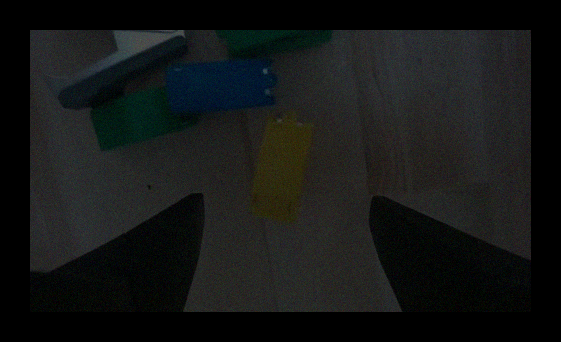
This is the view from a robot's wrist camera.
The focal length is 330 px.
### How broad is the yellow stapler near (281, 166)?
0.7 in

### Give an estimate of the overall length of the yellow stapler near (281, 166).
1.6 in

